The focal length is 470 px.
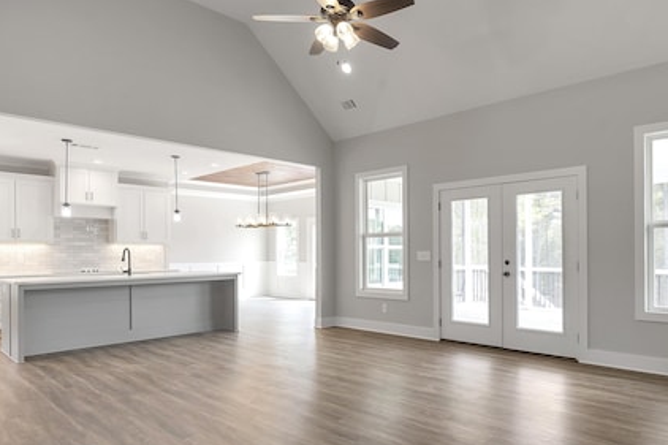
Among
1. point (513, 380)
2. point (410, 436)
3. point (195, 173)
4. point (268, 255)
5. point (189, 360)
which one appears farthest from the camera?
point (268, 255)

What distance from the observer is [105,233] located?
947 centimetres

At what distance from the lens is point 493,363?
496 cm

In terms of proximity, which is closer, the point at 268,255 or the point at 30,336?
the point at 30,336

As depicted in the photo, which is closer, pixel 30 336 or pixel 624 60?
pixel 624 60

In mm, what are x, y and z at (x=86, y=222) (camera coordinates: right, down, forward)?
(-4558, 25, 9260)

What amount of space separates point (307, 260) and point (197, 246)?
2779 millimetres

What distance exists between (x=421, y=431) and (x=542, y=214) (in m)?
3.31

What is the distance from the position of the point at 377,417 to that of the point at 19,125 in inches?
215

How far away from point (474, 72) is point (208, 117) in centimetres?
342

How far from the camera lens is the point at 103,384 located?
452 cm

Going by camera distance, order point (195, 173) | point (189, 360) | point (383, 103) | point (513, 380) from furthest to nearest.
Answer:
point (195, 173) > point (383, 103) > point (189, 360) > point (513, 380)

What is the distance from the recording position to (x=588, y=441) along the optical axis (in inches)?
111

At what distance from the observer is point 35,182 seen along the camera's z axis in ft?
27.7

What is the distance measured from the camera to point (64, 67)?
5.30m

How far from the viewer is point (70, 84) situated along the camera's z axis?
5330 mm

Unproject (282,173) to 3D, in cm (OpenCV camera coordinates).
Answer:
(-102, -100, 999)

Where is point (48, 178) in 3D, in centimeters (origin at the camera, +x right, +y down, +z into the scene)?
(-481, -73, 856)

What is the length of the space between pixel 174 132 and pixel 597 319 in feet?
17.7

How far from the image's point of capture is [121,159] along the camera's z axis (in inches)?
324

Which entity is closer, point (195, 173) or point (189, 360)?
point (189, 360)

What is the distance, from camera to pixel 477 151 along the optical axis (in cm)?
605

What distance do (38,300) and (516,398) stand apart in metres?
5.49
